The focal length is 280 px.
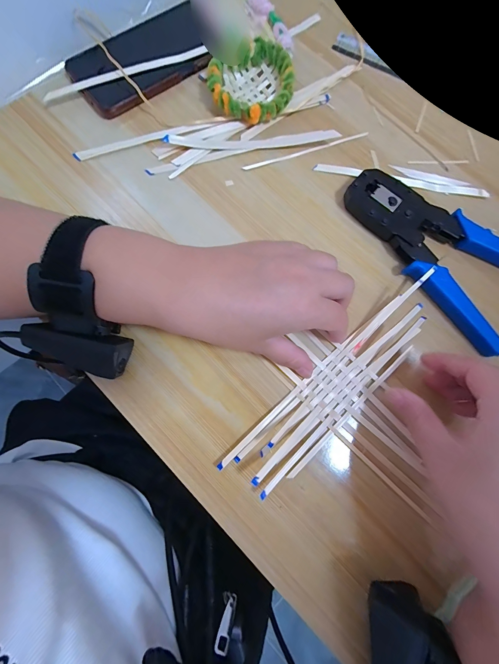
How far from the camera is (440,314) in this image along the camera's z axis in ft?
0.839

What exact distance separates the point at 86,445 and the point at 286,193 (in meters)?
0.359

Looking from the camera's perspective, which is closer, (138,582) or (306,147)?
(138,582)

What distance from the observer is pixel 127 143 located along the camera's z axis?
277 mm

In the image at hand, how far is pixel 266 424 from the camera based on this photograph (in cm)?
22.3

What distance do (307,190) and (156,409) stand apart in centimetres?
25.0

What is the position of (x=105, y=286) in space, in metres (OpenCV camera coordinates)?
(-0.089, -0.028, 0.172)

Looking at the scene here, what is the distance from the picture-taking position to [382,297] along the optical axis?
25.8cm

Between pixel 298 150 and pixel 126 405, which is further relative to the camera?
pixel 298 150

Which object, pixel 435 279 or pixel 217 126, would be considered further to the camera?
pixel 217 126

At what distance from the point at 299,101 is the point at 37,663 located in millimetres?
469

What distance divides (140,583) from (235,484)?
104mm

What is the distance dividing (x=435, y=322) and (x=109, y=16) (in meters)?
0.476

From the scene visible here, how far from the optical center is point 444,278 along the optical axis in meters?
0.245

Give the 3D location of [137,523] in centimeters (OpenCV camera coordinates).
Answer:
(-10.1, 17.5, 25.5)

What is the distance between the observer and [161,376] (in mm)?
232

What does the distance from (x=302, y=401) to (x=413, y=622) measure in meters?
0.144

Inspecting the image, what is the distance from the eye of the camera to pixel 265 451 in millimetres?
221

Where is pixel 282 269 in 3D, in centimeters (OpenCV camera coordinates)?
(2.1, -4.0, 17.9)

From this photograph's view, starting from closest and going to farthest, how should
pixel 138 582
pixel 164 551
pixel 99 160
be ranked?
pixel 138 582, pixel 164 551, pixel 99 160

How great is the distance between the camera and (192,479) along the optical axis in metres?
0.214

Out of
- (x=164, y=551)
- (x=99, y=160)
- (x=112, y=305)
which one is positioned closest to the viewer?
(x=112, y=305)

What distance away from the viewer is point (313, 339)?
24.3 centimetres
